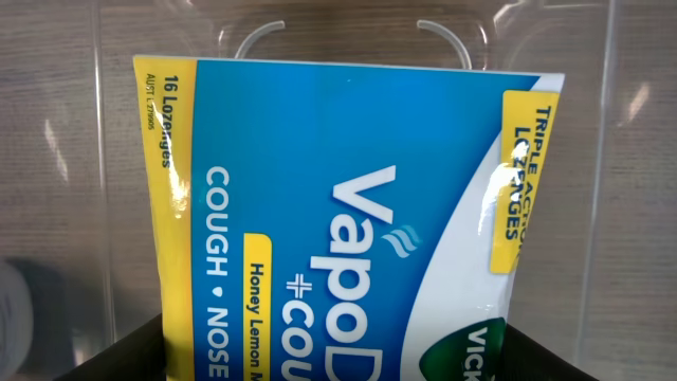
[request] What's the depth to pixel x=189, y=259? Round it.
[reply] 7 cm
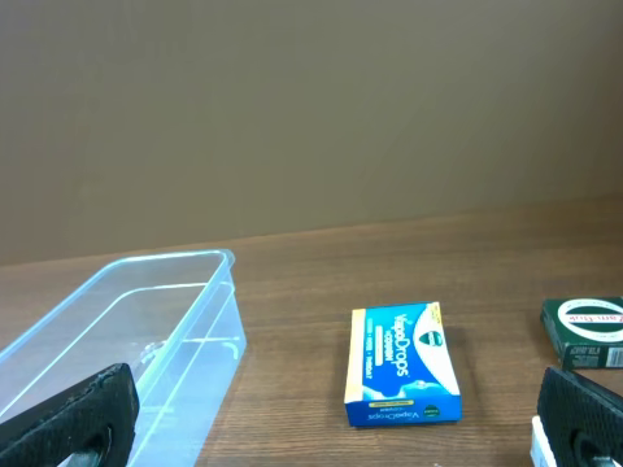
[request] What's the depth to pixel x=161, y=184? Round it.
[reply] 66 cm
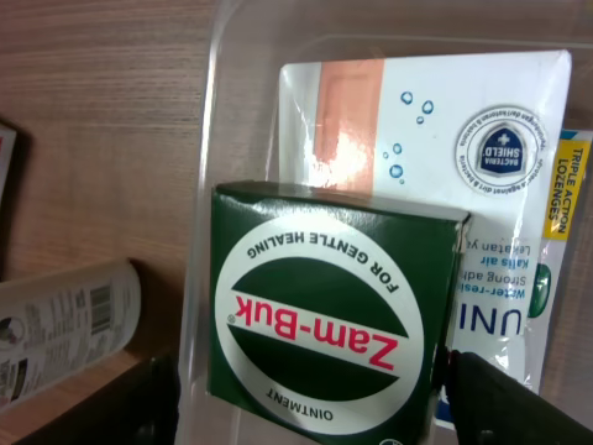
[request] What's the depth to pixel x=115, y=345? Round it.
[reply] 24 cm
